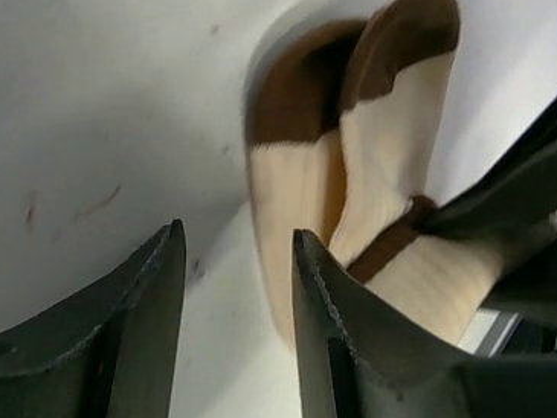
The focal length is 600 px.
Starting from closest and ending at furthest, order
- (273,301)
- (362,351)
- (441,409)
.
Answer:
1. (441,409)
2. (362,351)
3. (273,301)

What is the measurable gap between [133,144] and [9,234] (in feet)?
0.111

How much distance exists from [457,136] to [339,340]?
0.200m

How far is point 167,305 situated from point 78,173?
0.035 m

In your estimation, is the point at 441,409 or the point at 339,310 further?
the point at 339,310

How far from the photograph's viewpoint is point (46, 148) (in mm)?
122

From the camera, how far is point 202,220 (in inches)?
6.29

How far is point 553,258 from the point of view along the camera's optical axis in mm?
199

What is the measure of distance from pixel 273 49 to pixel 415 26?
0.050 metres

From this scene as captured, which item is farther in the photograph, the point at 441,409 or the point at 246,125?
the point at 246,125

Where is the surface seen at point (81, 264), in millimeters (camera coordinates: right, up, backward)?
(-45, -13, -135)

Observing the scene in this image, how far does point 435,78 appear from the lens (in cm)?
21.1

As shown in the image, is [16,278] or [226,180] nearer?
[16,278]

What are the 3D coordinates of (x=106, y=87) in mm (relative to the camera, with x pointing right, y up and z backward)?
(-38, 27, -128)

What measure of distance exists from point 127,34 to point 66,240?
47mm

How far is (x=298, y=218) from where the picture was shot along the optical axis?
0.186 metres

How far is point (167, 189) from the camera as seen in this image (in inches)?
5.83

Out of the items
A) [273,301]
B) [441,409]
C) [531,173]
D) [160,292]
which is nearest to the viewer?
[441,409]

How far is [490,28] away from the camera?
0.864 ft

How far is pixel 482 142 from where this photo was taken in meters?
0.284

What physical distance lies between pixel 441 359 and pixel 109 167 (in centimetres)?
8.9

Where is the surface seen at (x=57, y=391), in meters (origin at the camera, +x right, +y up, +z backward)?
(-0.022, -0.018, -0.061)

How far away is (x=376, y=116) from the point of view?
191 mm
